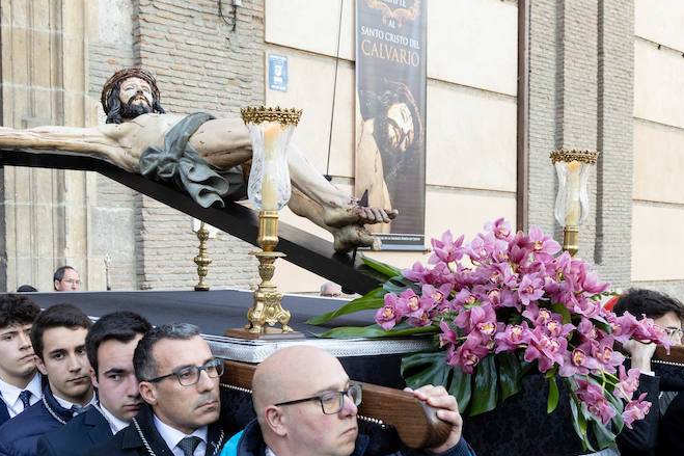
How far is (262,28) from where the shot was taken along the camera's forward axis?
1083 cm

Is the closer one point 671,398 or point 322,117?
point 671,398

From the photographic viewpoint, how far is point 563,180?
4.57 metres

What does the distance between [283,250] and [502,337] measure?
153 centimetres

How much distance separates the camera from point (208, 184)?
445 cm

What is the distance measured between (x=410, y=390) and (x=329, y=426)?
0.33 m

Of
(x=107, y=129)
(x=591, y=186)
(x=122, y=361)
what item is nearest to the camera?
(x=122, y=361)

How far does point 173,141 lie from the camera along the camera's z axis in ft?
15.0

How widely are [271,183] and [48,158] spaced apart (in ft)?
7.14

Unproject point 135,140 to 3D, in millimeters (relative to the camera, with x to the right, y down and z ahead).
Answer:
(-1049, -439, 4851)

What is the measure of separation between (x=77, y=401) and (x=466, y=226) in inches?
431

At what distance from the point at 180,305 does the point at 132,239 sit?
5.40 metres

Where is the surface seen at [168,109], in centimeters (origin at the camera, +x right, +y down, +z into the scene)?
(-176, -119, 972)

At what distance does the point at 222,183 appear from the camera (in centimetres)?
446

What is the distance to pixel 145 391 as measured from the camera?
8.54ft

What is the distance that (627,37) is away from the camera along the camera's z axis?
53.5ft

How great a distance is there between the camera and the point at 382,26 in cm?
1220

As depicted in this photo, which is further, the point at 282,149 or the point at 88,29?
the point at 88,29

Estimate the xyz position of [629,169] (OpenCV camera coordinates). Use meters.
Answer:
(4.78, -0.95, 16.33)

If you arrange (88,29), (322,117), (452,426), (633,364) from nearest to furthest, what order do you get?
(452,426) < (633,364) < (88,29) < (322,117)

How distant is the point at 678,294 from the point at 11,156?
49.5 feet

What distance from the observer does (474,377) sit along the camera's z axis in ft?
10.1
